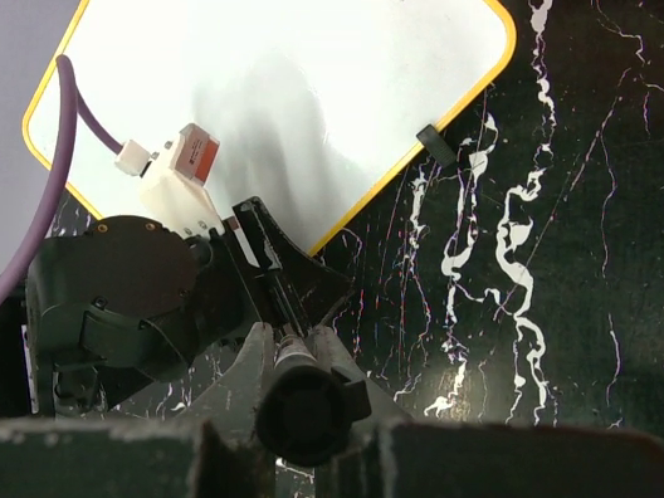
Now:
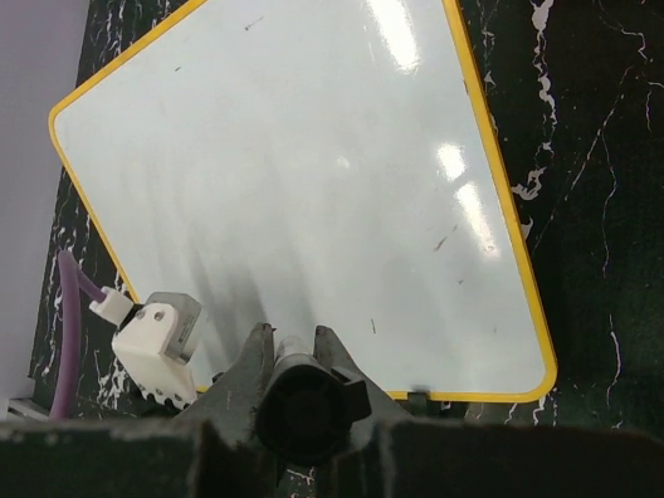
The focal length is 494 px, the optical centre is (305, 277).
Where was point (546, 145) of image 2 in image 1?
[545, 146]
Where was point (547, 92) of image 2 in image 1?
[546, 94]
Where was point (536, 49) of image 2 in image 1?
[535, 51]
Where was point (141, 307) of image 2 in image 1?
moved
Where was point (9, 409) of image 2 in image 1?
hidden
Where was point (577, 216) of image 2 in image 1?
[577, 217]
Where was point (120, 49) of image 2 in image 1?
hidden
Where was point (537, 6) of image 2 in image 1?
[536, 9]
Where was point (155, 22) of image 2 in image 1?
hidden
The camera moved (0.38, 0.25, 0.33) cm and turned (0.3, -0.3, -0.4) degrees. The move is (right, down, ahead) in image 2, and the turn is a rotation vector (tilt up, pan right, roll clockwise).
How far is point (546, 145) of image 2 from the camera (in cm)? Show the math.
In image 1: (545, 146)
Lens distortion: small
Without the rotation = (545, 146) rotated by (-0.3, 0.3, 0.4) degrees = (549, 150)
Parallax in y = 150 − 145 = 5 px, too small to triangulate
Depth by eye ≈ 32.4 cm
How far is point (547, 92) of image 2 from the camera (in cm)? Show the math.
In image 1: (546, 94)
Lens distortion: small
Without the rotation = (546, 94) rotated by (-0.3, 0.3, 0.4) degrees = (550, 98)
Parallax in y = 98 − 92 = 6 px, too small to triangulate
Depth by eye ≈ 32.8 cm
